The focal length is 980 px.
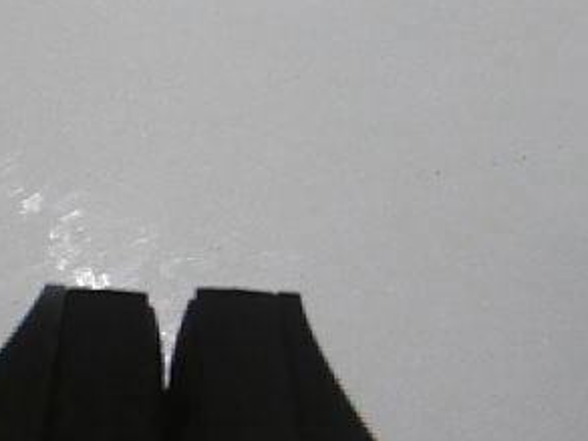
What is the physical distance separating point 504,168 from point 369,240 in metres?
0.077

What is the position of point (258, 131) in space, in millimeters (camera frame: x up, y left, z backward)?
(43, 17, -476)

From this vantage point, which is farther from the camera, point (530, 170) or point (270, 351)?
point (530, 170)

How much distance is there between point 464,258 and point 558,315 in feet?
0.140

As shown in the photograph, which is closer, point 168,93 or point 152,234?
point 152,234

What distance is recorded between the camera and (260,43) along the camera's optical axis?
51.7cm

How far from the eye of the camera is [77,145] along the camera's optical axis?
18.35 inches

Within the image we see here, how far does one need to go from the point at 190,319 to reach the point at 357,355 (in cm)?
29.6

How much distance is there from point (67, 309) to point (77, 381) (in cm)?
1.5

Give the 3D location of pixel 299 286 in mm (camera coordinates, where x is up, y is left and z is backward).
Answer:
(-28, -2, -420)

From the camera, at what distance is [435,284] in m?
0.425

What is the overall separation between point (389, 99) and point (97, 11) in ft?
0.552

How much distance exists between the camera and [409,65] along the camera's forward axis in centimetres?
50.9

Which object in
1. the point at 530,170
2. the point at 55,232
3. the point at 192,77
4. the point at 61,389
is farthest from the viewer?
the point at 192,77

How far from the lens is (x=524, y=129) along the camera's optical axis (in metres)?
0.483

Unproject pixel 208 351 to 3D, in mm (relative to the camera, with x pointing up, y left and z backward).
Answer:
(-14, 9, -104)

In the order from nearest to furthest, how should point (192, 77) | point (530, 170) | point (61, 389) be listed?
1. point (61, 389)
2. point (530, 170)
3. point (192, 77)

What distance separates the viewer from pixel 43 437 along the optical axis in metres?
0.085

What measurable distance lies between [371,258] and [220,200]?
72 mm

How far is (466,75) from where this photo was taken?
1.660 ft

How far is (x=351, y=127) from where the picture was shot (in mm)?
480

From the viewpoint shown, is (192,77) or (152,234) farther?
(192,77)

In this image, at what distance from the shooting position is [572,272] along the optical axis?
0.432 metres
